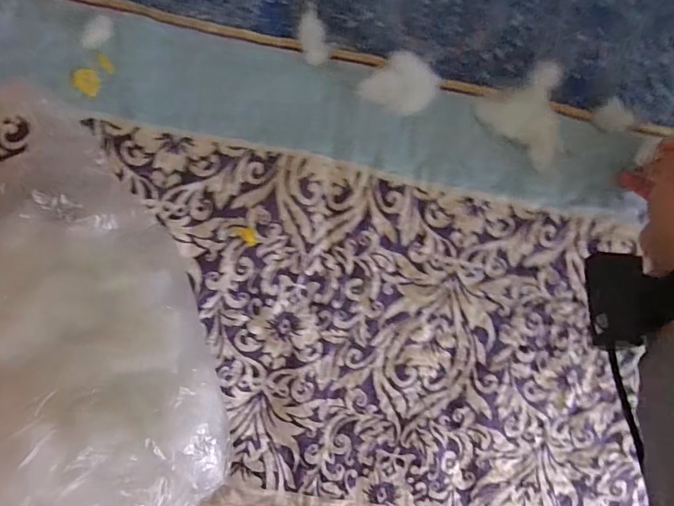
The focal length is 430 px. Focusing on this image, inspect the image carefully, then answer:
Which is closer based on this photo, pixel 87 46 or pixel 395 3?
pixel 87 46

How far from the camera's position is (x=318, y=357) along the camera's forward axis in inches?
16.67

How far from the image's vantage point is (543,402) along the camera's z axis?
1.509 ft

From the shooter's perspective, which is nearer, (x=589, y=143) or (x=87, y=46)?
(x=87, y=46)

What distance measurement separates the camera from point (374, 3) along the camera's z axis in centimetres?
38.1

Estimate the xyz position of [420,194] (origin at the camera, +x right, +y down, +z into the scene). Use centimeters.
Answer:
(7.7, -5.6, 42.1)

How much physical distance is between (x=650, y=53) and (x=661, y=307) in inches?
9.97

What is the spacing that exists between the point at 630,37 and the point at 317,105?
29.7 centimetres

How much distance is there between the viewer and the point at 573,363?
1.500 ft

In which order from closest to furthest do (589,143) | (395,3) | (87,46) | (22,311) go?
1. (22,311)
2. (87,46)
3. (395,3)
4. (589,143)

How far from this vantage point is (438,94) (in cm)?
39.5

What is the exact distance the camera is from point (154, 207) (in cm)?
37.9

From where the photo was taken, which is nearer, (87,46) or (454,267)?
(87,46)

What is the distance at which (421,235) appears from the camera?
428 millimetres

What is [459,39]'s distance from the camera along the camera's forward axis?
1.316 ft

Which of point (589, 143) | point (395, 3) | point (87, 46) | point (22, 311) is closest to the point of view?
point (22, 311)

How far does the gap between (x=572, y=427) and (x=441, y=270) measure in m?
0.215

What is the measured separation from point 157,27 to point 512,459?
20.98 inches

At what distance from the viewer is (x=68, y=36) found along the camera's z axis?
0.341 metres

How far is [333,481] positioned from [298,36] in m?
0.424

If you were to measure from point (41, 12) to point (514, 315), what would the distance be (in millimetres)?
504

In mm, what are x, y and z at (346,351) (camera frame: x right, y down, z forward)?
(8, 97, 428)

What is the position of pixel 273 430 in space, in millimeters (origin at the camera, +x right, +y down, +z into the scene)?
(-65, 176, 428)
